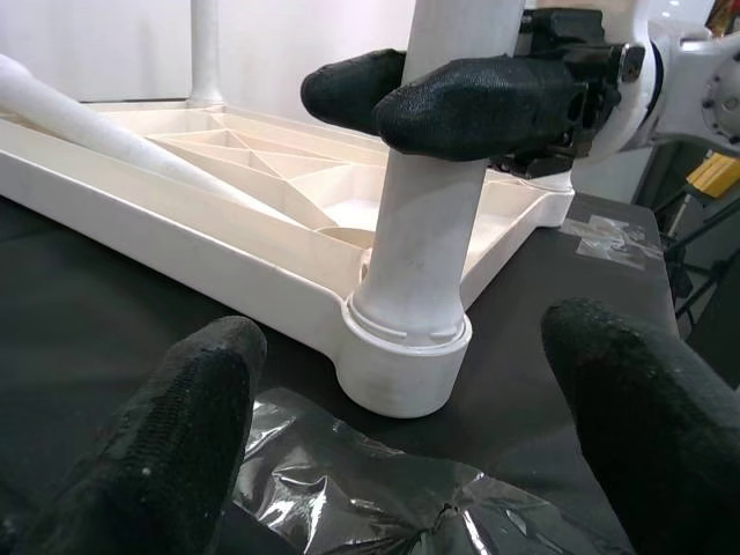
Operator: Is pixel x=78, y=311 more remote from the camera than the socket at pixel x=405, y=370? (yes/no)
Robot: Yes.
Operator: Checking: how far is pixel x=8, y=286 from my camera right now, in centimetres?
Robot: I'd say 24.2 centimetres.
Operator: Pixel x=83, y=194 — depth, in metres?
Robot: That's 0.284 metres.
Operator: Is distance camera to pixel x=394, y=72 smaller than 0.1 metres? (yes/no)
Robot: No.
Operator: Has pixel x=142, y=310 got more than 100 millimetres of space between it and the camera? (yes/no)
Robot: Yes.
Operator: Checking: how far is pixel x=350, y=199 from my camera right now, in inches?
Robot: It's 17.2 inches away.
